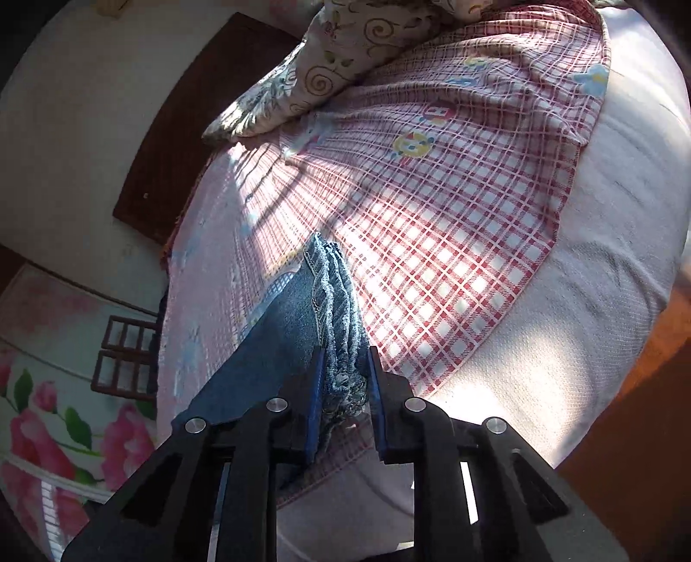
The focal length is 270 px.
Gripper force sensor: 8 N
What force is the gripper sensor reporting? The gripper force sensor reports 8 N.
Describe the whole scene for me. A gripper with two dark fingers is at a piece of folded blue denim on a bed in a sunlit room. The bed has a red and white checked cover over a pale sheet, with a bunched-up patterned cloth towards the far end. A panel with large pink flowers is on the left, and a reddish-brown floor shows on the right.
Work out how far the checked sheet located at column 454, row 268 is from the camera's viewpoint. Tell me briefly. 145 millimetres.
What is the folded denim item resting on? On the bed
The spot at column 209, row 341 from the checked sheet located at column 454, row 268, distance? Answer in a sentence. My estimate is 422 millimetres.
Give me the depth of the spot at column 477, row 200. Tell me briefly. Around 145 millimetres.
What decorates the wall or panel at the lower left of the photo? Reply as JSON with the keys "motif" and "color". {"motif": "flowers", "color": "pink"}
